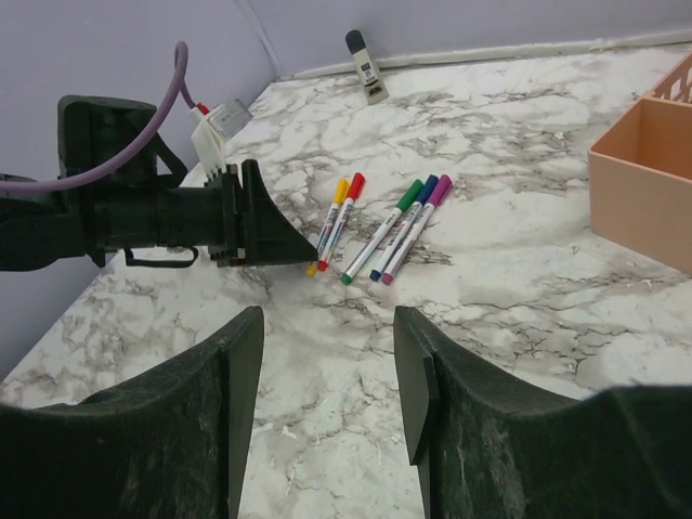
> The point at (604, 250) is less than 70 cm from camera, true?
yes
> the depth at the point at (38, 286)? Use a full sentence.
The z-distance from the camera to the point at (38, 286) is 64.6 cm.
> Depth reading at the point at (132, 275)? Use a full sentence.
By my estimate, the point at (132, 275) is 63.0 cm from the camera.
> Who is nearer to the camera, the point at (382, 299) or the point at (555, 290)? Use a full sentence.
In this photo, of the point at (382, 299) and the point at (555, 290), the one closer to the camera is the point at (555, 290).
